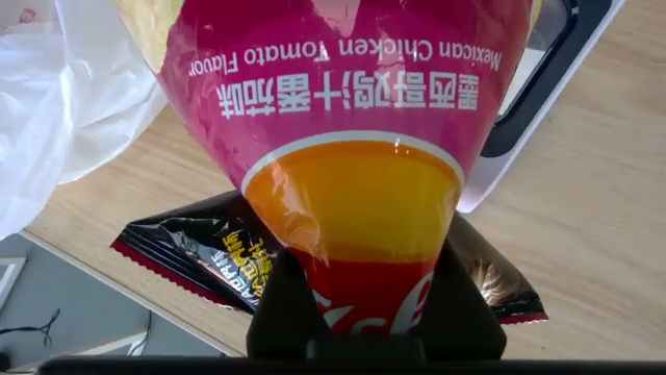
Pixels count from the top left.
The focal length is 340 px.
Tell me the distance from the camera to the point at x=117, y=73. In cm, please. Tell me briefly.
Answer:
21.2 cm or so.
Find out if the point at x=85, y=166 is farther than 40 cm from the camera
Answer:
Nope
From the camera, how far is the point at x=75, y=224, in cm? Tell me briefly.
Answer:
Estimated at 26.1 cm.
Checking: how far is the point at x=614, y=30 from my camera right now, in cm? Answer in a sentence.
Answer:
It's roughly 20.8 cm from the lens.
In this photo, does the point at x=168, y=196 lie less than 20 cm from the point the shot was taken from?
Answer:
Nope
Say the depth of the point at x=527, y=184. In cm, please. Tell me briefly.
Answer:
Roughly 20.1 cm.
